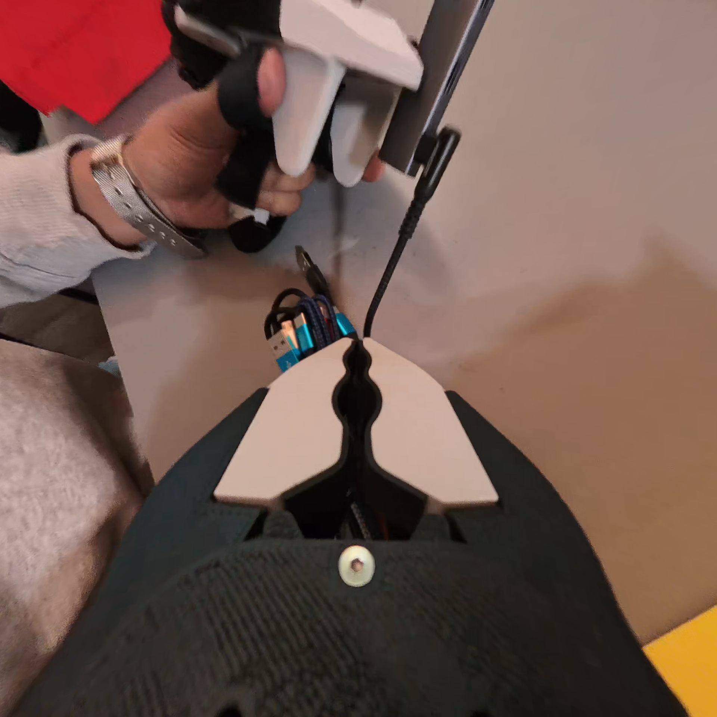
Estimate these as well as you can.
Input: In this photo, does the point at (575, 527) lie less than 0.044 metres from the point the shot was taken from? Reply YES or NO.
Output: NO
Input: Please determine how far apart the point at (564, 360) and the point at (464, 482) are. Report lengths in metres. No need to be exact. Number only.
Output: 0.13
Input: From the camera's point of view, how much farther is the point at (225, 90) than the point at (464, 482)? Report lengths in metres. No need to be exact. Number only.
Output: 0.06
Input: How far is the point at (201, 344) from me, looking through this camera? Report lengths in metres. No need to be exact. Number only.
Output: 0.22
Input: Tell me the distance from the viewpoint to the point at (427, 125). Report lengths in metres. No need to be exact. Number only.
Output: 0.11
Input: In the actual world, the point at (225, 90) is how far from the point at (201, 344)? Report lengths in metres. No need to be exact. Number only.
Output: 0.15
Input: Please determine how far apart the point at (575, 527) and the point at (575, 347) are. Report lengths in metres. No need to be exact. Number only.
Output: 0.13
